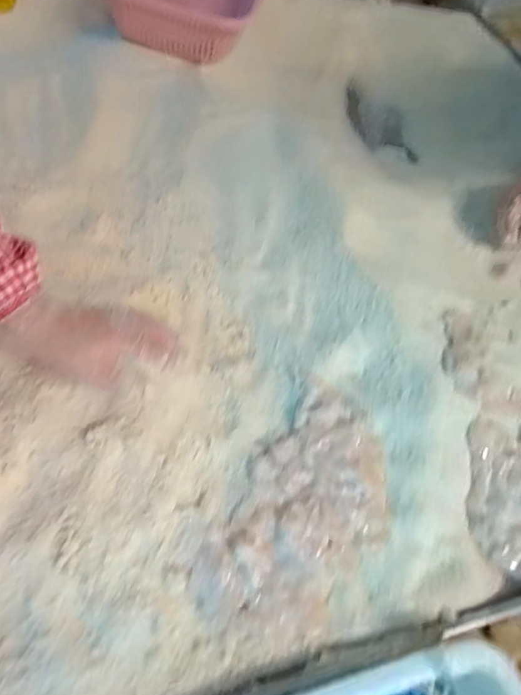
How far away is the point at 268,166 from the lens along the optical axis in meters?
0.540

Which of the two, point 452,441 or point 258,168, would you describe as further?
point 258,168

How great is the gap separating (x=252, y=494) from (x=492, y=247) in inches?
15.81

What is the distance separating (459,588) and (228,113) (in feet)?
1.723

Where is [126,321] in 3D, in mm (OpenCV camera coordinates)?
(-134, -29, 447)

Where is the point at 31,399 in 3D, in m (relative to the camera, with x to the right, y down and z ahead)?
(-0.206, 0.044, 0.403)

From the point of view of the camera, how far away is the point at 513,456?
48.6cm

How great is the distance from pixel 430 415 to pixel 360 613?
0.565 feet

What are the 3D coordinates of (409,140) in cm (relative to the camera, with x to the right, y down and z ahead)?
(21.0, -30.9, 68.7)

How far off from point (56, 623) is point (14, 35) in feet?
2.261

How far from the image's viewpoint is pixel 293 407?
18.68 inches

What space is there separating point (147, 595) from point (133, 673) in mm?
46

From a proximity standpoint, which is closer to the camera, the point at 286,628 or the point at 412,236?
the point at 286,628

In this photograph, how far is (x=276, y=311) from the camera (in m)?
0.519

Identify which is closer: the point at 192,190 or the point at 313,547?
the point at 313,547

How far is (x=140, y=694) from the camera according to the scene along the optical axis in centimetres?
35.9

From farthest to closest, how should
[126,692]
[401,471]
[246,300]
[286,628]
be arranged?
[246,300], [401,471], [286,628], [126,692]

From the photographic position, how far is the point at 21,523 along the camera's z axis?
0.372 metres

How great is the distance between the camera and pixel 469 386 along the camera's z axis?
0.489 meters

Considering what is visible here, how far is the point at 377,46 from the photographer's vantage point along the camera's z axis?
65.3cm

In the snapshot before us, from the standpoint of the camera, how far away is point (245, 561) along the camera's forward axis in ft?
1.321

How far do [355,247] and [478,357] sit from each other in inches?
6.10

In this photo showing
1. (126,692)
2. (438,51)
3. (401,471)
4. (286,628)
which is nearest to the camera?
(126,692)
